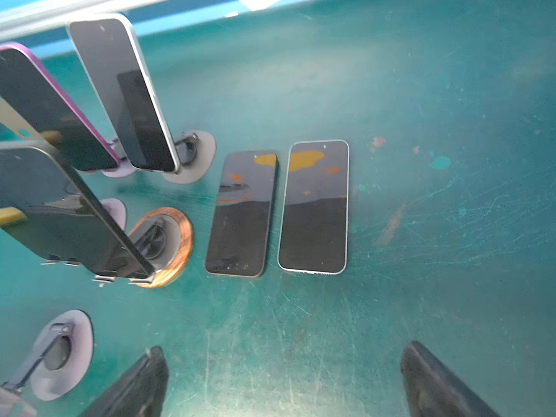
[INFO] range to the black phone at x=7, y=66 from gripper tips: 35.6cm
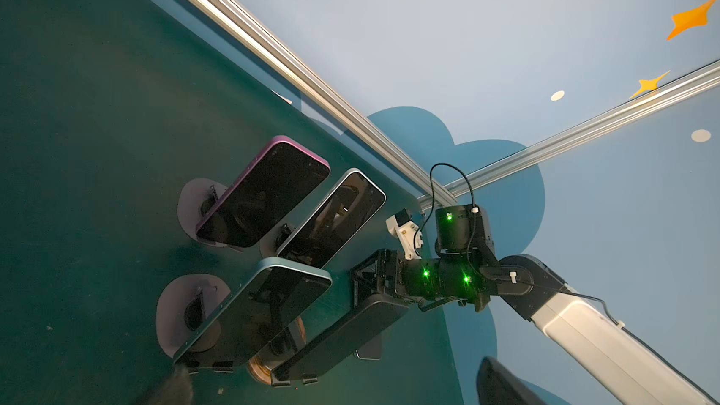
[INFO] range to the phone stand at x=193, y=295 from gripper tips: 25.9cm
